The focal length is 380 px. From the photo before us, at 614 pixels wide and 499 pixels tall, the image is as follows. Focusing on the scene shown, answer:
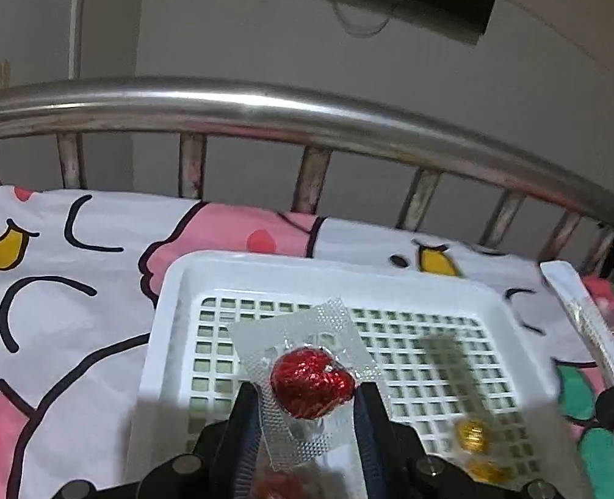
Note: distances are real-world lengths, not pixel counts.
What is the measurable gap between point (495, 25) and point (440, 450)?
5.125ft

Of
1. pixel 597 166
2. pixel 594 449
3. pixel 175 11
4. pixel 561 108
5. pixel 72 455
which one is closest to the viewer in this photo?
pixel 72 455

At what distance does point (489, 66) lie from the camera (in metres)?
1.28

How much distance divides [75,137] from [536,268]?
0.61 meters

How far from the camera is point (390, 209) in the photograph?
1.63m

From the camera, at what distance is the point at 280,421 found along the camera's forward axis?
122 mm

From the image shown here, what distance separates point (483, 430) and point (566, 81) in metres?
1.76

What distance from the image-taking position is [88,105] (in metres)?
0.32

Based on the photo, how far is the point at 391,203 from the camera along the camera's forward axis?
1.61 metres

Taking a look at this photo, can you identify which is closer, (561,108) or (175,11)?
(175,11)

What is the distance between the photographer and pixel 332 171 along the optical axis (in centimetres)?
150.8

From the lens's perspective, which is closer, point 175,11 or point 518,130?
point 175,11

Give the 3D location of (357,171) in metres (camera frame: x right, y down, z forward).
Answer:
(0.208, -0.322, 1.520)

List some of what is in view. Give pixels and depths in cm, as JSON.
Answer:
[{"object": "red foil candy", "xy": [310, 382], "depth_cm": 11.6}, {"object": "white tray", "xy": [166, 359], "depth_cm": 21.5}]

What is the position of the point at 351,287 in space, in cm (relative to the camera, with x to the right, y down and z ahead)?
(3.9, 3.3, 32.3)

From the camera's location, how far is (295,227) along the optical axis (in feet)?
1.35

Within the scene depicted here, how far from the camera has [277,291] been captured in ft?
1.03

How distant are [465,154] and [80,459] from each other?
18.35 inches
